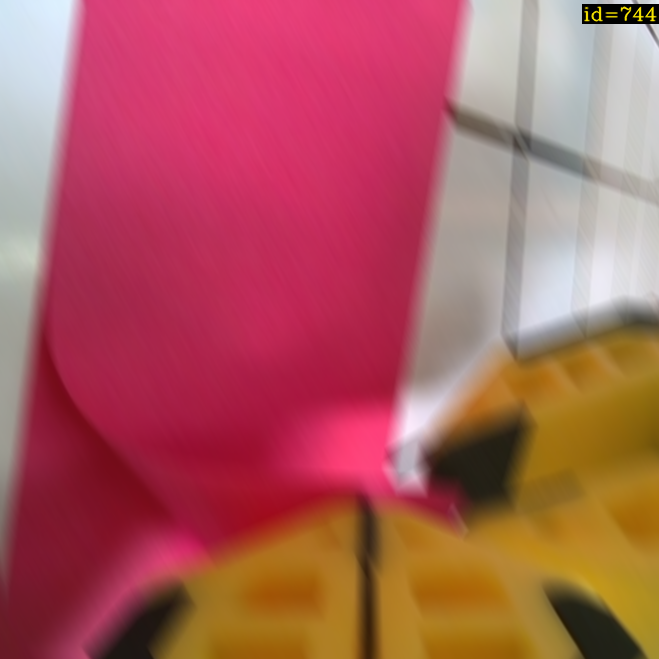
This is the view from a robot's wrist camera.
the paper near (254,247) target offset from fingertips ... Left: 0.022 meters / up: 0.041 meters / forward: 0.032 meters.
